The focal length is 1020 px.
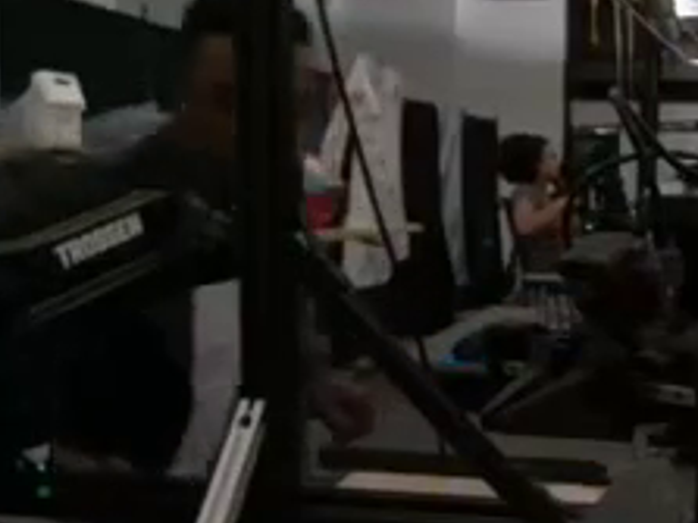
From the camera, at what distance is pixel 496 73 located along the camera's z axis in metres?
5.060

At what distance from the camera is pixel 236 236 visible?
83.6 centimetres

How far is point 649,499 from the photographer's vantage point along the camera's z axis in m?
0.089

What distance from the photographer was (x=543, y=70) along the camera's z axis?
16.378 ft

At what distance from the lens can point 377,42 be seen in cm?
519.3

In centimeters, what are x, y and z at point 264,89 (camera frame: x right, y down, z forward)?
(-5.8, -12.9, 81.7)

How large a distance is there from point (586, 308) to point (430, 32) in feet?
15.270

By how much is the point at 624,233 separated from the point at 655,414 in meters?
0.137

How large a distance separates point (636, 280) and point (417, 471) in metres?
0.369

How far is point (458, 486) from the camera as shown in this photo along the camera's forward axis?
87.2 cm

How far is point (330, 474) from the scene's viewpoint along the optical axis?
890mm

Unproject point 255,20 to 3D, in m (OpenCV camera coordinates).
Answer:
(-0.065, -0.180, 0.817)

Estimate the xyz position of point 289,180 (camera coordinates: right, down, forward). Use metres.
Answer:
(-0.041, -0.062, 0.826)

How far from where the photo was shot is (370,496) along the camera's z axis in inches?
33.98

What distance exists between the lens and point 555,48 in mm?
4963
